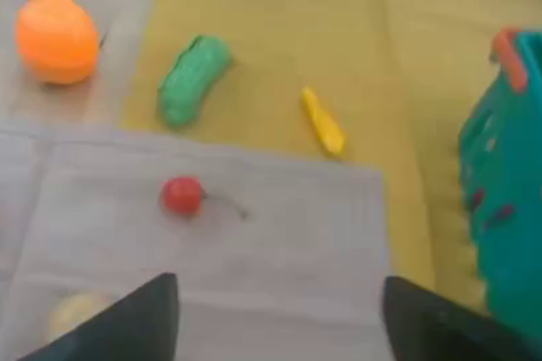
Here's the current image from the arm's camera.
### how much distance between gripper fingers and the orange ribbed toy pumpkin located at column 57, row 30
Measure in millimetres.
255 mm.

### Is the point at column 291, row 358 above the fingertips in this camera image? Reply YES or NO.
NO.

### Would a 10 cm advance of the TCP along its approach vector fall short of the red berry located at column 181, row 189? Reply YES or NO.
YES

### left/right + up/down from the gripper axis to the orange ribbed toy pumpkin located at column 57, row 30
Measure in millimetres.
Move the gripper 128 mm to the left and 76 mm up.

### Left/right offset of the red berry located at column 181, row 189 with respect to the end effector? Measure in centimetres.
4.7 cm to the left or so.

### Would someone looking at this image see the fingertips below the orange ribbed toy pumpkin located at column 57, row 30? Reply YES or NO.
YES.

